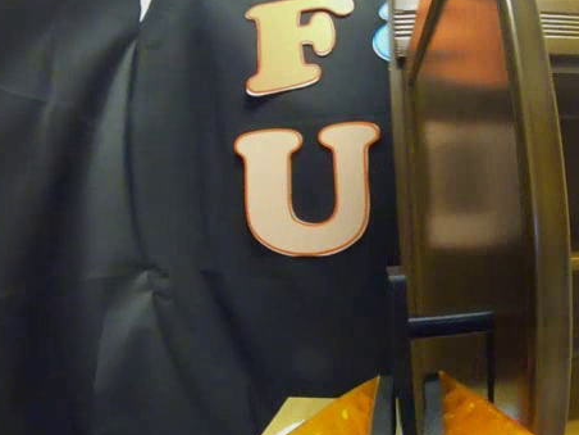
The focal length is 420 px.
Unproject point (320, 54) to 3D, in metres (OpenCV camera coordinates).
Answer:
(0.054, -0.416, 0.864)

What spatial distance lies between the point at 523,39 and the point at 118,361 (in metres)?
0.88

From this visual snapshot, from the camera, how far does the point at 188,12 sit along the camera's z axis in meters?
0.98

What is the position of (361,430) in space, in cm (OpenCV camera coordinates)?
(1.5, 6.8, 10.1)

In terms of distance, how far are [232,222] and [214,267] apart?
134mm

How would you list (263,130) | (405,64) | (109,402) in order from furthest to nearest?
(263,130) > (109,402) > (405,64)

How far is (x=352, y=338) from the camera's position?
89.4 cm

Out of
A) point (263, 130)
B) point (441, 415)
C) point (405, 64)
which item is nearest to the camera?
point (441, 415)

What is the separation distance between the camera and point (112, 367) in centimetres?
74.2

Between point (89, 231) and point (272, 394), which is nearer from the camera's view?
point (89, 231)

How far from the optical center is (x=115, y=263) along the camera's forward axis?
81.5cm

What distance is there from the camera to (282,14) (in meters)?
0.90

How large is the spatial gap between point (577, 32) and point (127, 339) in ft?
3.12

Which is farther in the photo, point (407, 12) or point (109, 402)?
point (109, 402)

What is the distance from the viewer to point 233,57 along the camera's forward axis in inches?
36.50

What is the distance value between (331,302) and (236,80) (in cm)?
61.5

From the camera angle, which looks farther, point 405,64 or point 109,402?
point 109,402

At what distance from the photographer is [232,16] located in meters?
0.94

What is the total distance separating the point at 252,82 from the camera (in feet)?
2.97

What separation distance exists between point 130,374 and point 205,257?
0.36 m

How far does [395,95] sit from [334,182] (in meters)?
0.49

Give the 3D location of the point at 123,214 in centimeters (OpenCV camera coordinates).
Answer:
(-37.0, 0.0, 85.4)

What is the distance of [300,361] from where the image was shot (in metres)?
0.94
